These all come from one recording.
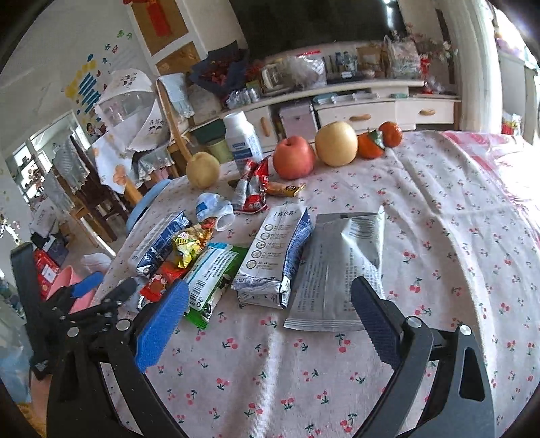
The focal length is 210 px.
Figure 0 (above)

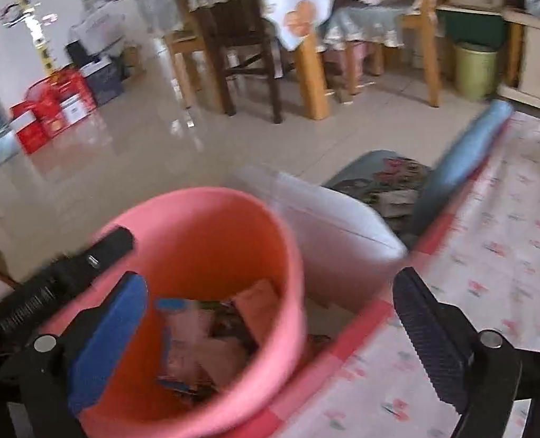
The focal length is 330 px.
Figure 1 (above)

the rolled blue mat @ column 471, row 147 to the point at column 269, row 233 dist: 24.2 cm
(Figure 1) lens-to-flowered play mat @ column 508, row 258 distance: 21.1 cm
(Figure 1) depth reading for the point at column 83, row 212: 128.8 cm
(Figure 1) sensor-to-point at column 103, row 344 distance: 7.9 cm
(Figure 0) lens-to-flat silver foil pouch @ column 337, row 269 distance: 18.2 cm
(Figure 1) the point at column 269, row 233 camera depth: 24.1 cm
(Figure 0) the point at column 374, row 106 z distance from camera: 107.0 cm
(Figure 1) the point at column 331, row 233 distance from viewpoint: 28.6 cm
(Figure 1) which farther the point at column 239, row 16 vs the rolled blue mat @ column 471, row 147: the point at column 239, row 16
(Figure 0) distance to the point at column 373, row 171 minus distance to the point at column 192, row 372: 14.6 cm
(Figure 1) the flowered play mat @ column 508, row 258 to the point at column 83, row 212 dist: 148.7 cm
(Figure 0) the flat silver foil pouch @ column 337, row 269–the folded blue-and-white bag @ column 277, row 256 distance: 6.5 cm
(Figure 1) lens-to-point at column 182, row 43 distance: 149.8 cm
